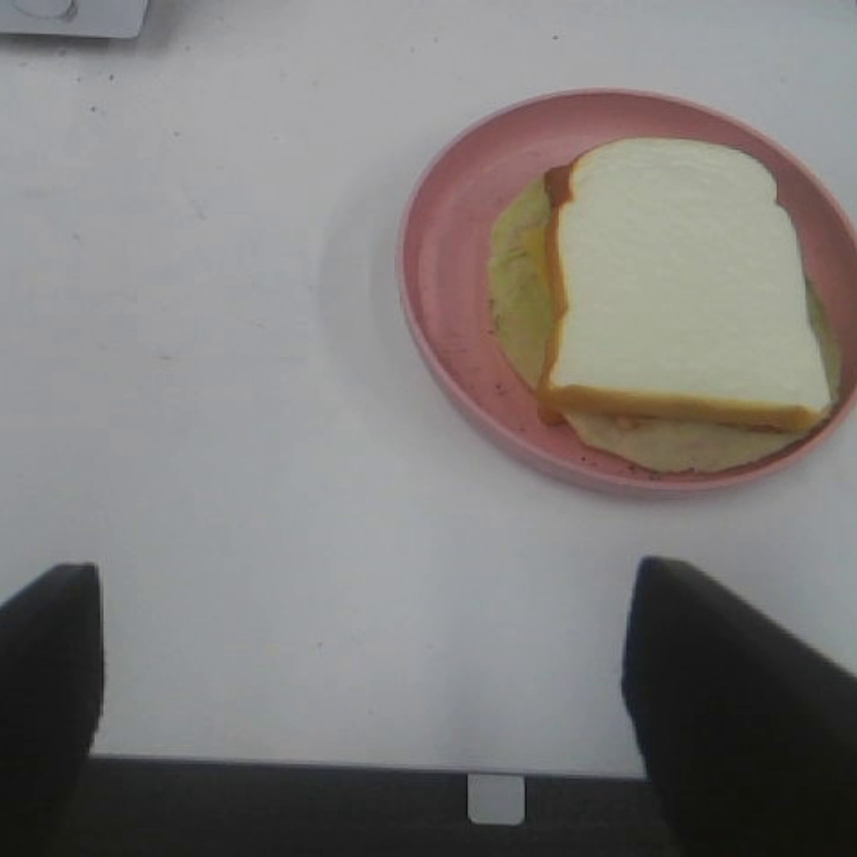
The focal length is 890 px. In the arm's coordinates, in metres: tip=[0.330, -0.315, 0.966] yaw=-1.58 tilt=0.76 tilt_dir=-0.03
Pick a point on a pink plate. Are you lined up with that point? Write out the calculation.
Pink plate: pixel (447, 268)
Where the gripper would land if it went straight down: (336, 713)
Offset right in the image ≈ 0.049 m
Offset up in the image ≈ 0.193 m
Image right, in the arm's axes = (cos(yaw), sin(yaw)) = (cos(-1.58), sin(-1.58)) = (-0.009, -1.000)
Image up, in the arm's axes = (-sin(yaw), cos(yaw)) = (1.000, -0.009)
Move = offset right · image right + offset up · image up = 0.049 · (-0.009, -1.000) + 0.193 · (1.000, -0.009) = (0.193, -0.051) m
New position = tip + move = (0.330, -0.315) + (0.193, -0.051) = (0.523, -0.366) m
Length of the move = √(0.193² + (-0.051)²) = 0.200 m
Lined up (within 0.02 m)? 0.200 ≥ 0.02, so no
